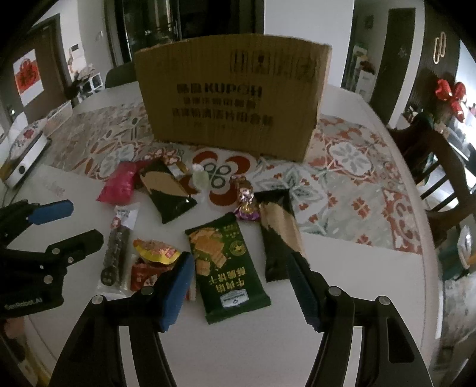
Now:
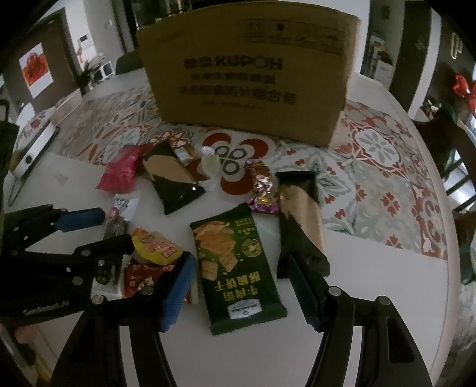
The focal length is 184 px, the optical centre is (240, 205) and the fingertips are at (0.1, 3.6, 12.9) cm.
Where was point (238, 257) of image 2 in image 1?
[227, 256]
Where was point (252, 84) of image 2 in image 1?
[236, 108]
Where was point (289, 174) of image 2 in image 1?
[267, 192]
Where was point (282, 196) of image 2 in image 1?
[262, 208]
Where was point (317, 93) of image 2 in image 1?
[291, 116]
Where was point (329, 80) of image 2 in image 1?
[302, 105]
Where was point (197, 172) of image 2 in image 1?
[189, 186]
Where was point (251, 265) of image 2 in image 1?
[238, 262]
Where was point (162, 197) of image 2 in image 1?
[160, 209]
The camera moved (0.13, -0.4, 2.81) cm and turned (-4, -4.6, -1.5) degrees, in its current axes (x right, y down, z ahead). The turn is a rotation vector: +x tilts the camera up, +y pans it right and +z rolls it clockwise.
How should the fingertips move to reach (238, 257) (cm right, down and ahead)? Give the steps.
Same point in image 1: (227, 256)
Lens distortion: small
With the camera's turn undone = (227, 256) rotated by (4, 4.6, 1.5) degrees = (241, 242)
Shift in y = 242 - 257 = -15 px
Pixels from centre = 242 - 205 = 37 px
Depth = (focal length × move down - pixels from centre × move ahead) / shift = (184 × (-0.4) - 37 × 2.81) / (-15) = (-73.6 - 103.97) / (-15) = -177.57 / (-15) = 11.8 cm
Right of the camera ≈ -0.2 cm
Down from the camera ≈ 3.5 cm
From the fingertips = (right, down, depth) - fingertips = (-0.2, 3.5, 11.8) - (0.1, 3.6, 12.9) = (-0.3, -0.1, -1.1) cm
Between the fingers? yes
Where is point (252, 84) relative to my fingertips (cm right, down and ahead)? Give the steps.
Same point in image 1: (236, 108)
Lens distortion: too large to triangulate
Depth ≈ 14.6 cm
Right of the camera ≈ 1.1 cm
Down from the camera ≈ -11.4 cm
From the fingertips = (right, down, depth) - fingertips = (1.1, -11.4, 14.6) - (0.1, 3.6, 12.9) = (1.0, -15.0, 1.7) cm
Between the fingers? no
